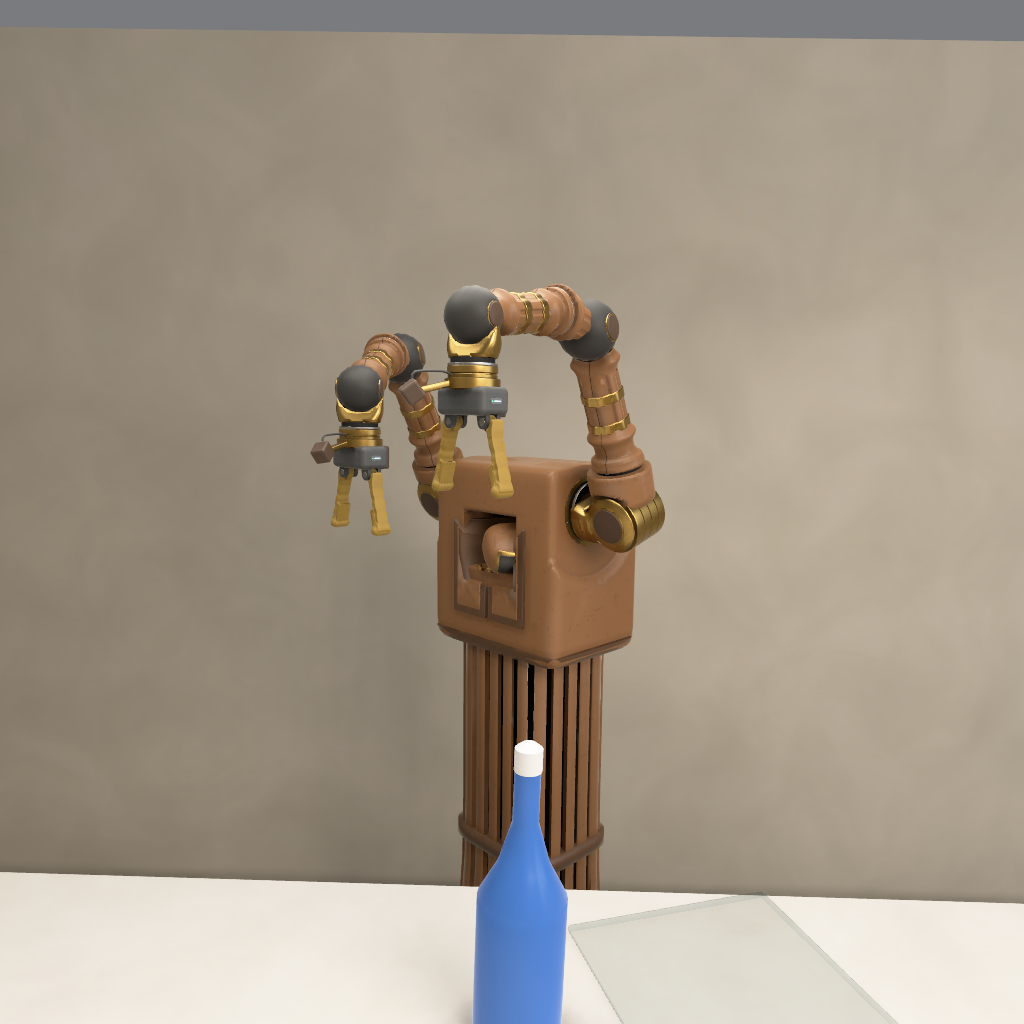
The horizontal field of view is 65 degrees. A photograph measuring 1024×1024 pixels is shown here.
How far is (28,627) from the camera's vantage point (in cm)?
240.5

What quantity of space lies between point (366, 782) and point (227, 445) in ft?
3.612

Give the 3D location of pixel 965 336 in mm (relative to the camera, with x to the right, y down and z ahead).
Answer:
(1283, -497, 2253)

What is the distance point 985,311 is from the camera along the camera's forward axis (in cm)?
224.3

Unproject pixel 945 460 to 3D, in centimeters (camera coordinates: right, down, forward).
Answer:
(125.0, -14.8, 229.5)

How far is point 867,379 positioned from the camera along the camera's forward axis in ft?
7.453

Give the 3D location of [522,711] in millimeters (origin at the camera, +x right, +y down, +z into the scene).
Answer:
(19, 368, 1467)

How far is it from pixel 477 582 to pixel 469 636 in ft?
0.373

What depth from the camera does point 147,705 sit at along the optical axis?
242.7 cm

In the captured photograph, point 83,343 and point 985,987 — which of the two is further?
point 83,343

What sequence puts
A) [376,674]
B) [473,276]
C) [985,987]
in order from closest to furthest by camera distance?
[985,987] → [473,276] → [376,674]

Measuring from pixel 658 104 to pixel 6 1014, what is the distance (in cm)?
235.1

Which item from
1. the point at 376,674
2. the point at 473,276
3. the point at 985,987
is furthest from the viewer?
the point at 376,674

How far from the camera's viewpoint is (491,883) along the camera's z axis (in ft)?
2.910

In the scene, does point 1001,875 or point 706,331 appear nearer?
point 706,331

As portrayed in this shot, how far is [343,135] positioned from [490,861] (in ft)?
6.247

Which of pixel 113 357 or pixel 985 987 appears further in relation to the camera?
pixel 113 357

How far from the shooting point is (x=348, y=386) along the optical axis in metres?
1.188

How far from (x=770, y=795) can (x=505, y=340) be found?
1.583 meters

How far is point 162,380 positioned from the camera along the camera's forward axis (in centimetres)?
230.9

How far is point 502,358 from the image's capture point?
2.284 metres

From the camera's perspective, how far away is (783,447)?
90.51 inches

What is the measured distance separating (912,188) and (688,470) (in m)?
0.986
